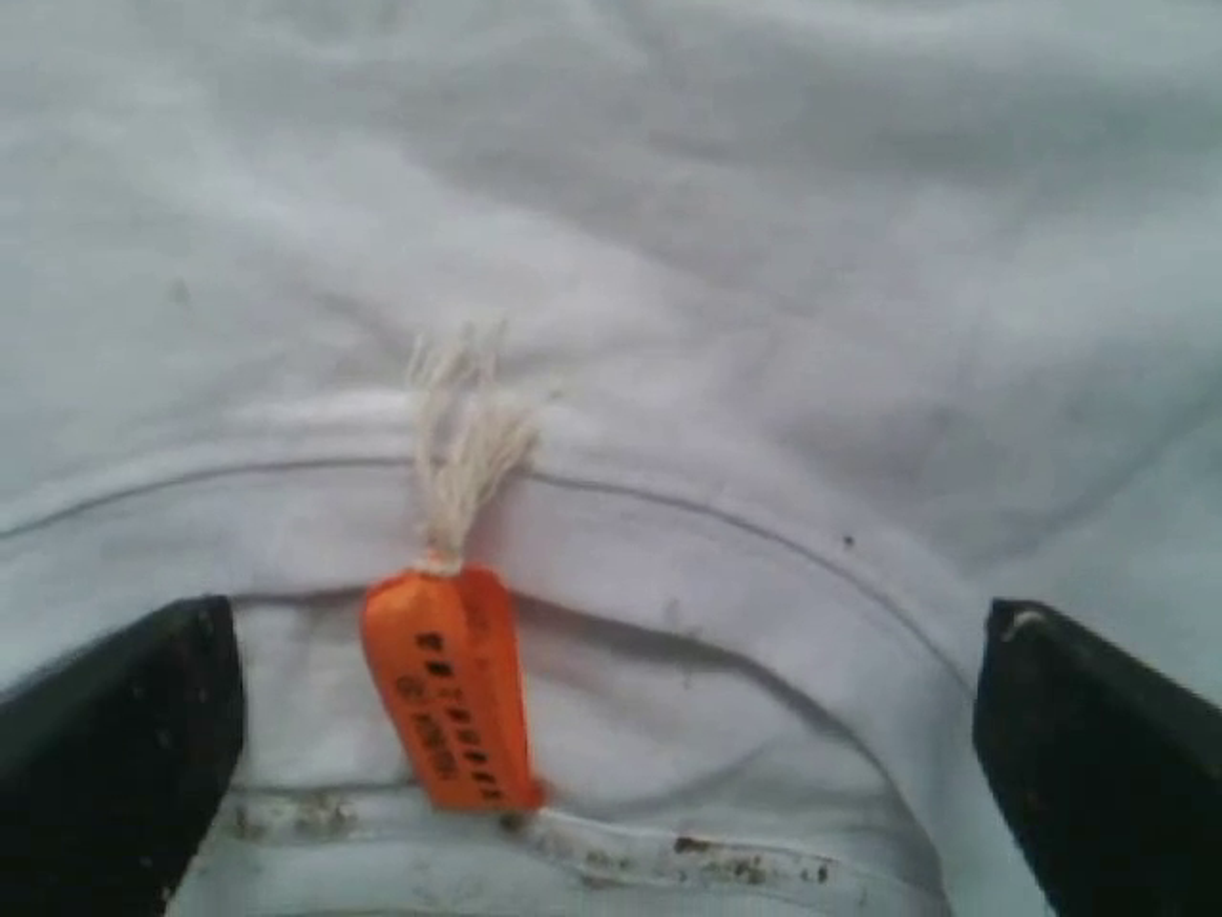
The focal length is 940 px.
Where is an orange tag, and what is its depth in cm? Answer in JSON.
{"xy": [440, 635], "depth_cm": 11.0}
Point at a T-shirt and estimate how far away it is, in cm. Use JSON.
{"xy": [854, 272], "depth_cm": 12.0}
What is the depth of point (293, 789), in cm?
14.0
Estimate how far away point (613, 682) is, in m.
0.136
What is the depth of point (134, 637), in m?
0.102
